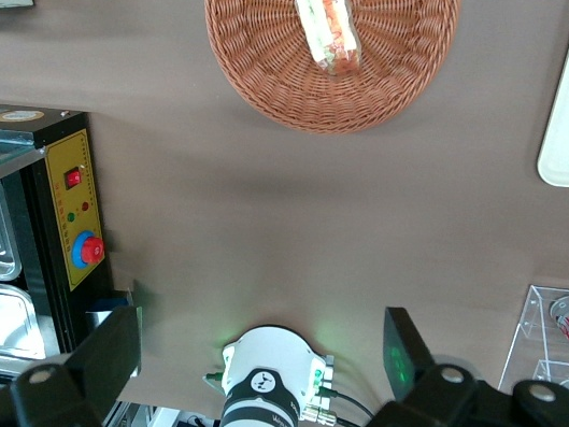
The in-plane displacement between the gripper axis and the sandwich amounts to 48 mm right and 183 mm up.
The distance between the lens and the sandwich is 443 mm.
